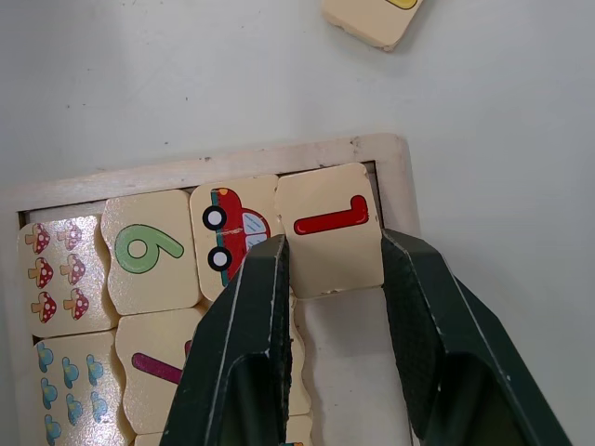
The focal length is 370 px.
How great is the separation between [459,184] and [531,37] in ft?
0.16

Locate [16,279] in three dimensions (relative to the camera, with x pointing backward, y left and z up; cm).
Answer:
(-11.4, 8.8, -1.8)

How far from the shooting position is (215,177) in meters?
0.11

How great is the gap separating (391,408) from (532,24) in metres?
0.12

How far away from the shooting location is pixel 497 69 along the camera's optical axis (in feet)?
0.36

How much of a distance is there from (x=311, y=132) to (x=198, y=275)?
5.5cm

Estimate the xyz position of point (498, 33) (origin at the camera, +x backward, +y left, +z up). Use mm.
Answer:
(-109, -61, 57)

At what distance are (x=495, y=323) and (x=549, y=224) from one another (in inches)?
2.43

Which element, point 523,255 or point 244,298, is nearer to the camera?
point 244,298

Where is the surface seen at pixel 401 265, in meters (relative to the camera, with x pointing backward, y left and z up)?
(-0.083, -0.024, -0.010)

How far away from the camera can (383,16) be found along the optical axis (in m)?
0.11

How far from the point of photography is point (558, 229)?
108 mm

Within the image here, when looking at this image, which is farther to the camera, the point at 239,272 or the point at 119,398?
the point at 119,398

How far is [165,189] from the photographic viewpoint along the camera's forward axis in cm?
11.2

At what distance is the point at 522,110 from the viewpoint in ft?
0.36

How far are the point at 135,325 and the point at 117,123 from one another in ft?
0.21

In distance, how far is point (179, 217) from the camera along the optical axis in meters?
0.11

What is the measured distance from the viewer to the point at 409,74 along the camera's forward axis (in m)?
0.11

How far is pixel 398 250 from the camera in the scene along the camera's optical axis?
86 mm

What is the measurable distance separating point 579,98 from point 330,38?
7.7 centimetres
